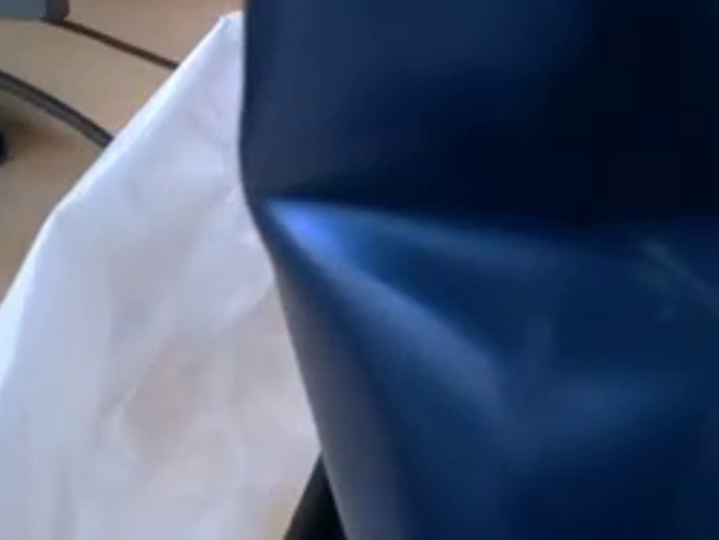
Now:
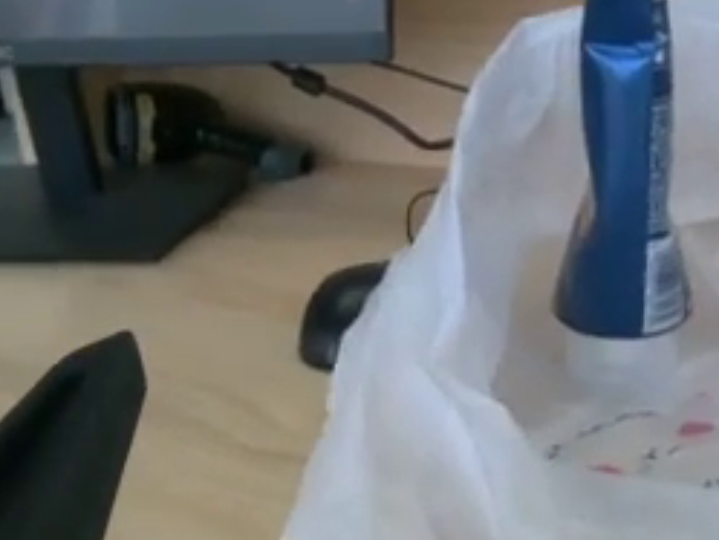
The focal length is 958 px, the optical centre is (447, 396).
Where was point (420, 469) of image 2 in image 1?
out of view
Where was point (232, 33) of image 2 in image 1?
out of view
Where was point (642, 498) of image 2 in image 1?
out of view
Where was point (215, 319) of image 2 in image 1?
out of view
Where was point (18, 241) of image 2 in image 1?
out of view
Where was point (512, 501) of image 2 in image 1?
out of view
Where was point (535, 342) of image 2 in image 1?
out of view
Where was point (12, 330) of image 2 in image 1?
out of view
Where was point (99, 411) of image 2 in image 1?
on the gripper
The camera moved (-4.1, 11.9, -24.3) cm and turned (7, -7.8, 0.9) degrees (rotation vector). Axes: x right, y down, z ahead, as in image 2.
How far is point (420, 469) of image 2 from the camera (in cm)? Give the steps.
In image 1: out of view, so can't triangulate
Depth ≈ 26.9 cm
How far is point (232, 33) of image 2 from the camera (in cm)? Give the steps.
In image 1: out of view, so can't triangulate
Depth ≈ 56.5 cm
